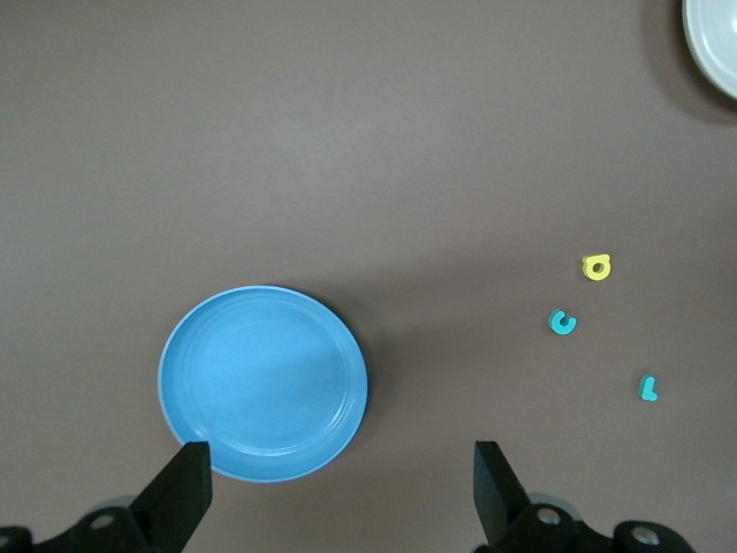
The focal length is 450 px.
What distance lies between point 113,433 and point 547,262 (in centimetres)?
47.0

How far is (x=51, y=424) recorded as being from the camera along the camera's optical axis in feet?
1.462

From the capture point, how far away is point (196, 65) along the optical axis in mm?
394

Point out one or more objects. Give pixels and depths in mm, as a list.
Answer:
- blue plate [264, 380]: 442 mm

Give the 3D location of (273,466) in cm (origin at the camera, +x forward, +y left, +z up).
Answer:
(44.6, 9.9, -18.5)

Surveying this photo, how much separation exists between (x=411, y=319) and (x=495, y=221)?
12.5 cm

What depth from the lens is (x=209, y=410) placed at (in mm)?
442

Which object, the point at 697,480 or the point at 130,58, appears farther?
the point at 697,480

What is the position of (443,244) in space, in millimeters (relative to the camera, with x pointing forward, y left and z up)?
(432, -69, 35)

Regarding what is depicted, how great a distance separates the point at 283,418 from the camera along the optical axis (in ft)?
1.467

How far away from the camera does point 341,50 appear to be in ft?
1.303

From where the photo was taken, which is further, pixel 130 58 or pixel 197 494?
pixel 130 58

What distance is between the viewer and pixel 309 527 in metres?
0.477

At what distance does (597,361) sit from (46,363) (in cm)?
55.3

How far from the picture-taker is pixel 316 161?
16.26 inches

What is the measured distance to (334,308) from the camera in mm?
438

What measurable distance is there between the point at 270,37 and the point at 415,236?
0.724 ft

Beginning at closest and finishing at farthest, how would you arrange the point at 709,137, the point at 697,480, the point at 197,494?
the point at 197,494
the point at 709,137
the point at 697,480
